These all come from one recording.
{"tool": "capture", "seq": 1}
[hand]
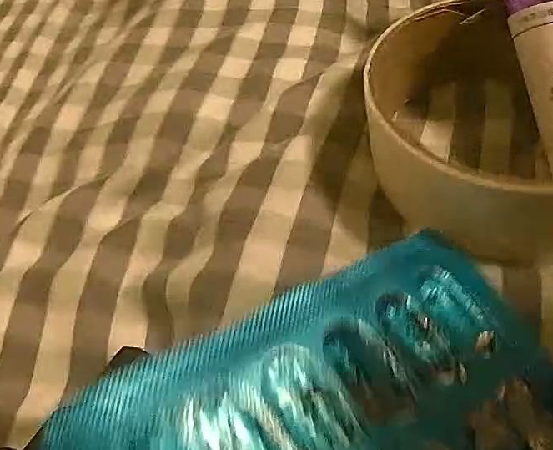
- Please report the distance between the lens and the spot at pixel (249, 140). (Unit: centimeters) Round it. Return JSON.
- {"result_cm": 16}
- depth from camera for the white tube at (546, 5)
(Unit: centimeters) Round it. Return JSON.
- {"result_cm": 13}
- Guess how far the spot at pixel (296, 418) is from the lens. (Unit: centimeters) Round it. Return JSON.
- {"result_cm": 9}
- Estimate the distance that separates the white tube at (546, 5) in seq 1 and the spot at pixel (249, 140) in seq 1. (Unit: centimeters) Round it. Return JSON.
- {"result_cm": 10}
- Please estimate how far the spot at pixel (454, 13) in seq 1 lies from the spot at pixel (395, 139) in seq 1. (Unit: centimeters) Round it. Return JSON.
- {"result_cm": 6}
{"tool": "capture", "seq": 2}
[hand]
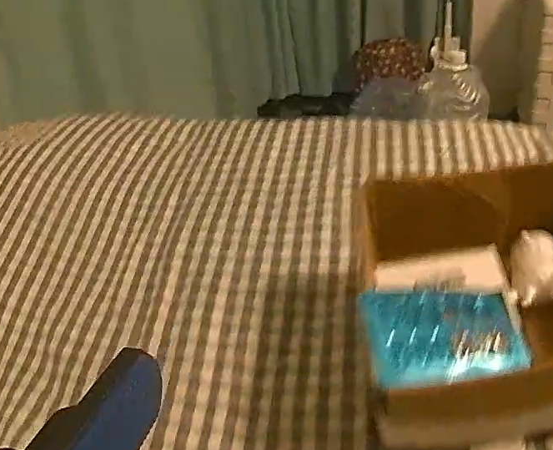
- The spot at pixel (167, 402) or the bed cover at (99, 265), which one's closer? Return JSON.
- {"result": "spot at pixel (167, 402)"}
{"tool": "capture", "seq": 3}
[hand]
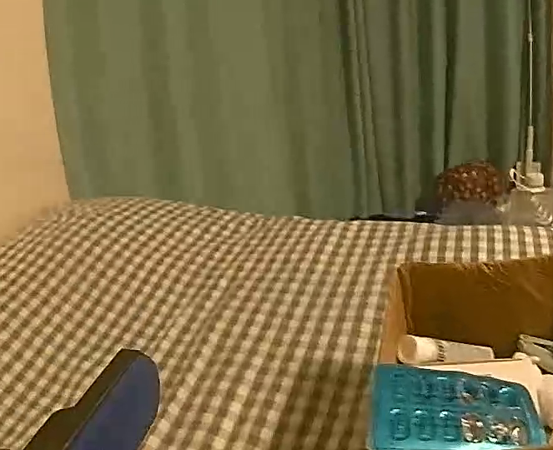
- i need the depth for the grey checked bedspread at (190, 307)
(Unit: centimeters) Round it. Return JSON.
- {"result_cm": 58}
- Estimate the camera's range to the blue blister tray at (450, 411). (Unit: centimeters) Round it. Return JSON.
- {"result_cm": 26}
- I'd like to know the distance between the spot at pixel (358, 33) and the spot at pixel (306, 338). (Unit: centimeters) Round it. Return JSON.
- {"result_cm": 206}
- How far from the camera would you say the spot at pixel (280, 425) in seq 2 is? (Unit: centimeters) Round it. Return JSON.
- {"result_cm": 37}
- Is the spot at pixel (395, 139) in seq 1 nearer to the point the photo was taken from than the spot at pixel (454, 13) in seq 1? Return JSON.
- {"result": true}
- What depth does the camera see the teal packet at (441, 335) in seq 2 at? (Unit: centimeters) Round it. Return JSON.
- {"result_cm": 28}
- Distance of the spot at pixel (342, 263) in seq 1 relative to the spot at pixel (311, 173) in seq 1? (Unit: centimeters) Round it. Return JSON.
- {"result_cm": 3}
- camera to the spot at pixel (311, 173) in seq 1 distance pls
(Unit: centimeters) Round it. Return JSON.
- {"result_cm": 15}
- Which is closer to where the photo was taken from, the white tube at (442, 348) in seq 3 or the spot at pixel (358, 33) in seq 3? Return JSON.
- {"result": "white tube at (442, 348) in seq 3"}
